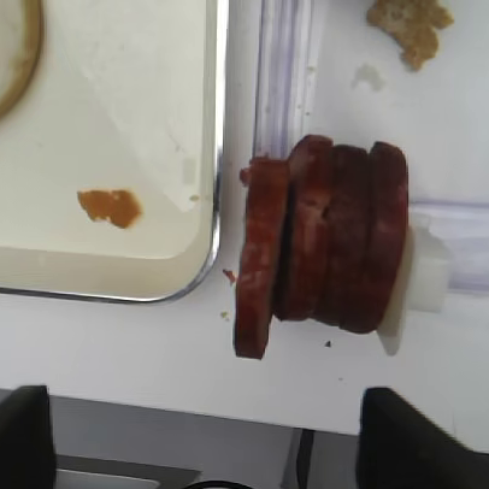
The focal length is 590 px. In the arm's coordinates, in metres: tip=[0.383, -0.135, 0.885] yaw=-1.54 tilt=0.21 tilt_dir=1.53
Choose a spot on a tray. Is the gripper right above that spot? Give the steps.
Tray: pixel (211, 155)
Where the gripper would land: (240, 332)
Error right in the picture ≈ -0.023 m
Error up in the picture ≈ 0.036 m
Picture right, in the arm's axes = (cos(yaw), sin(yaw)) = (cos(-1.54), sin(-1.54)) = (0.031, -1.000)
Picture up, in the arm's axes = (-sin(yaw), cos(yaw)) = (1.000, 0.031)
Move = error right × picture right + error up × picture up = -0.023 × (0.031, -1.000) + 0.036 × (1.000, 0.031) = (0.035, 0.024) m
Goal = tip + move = (0.383, -0.135) + (0.035, 0.024) = (0.418, -0.111) m
Distance to move = √(0.035² + 0.024²) = 0.042 m
Lined up (within 0.02 m)? 0.042 ≥ 0.02, so no
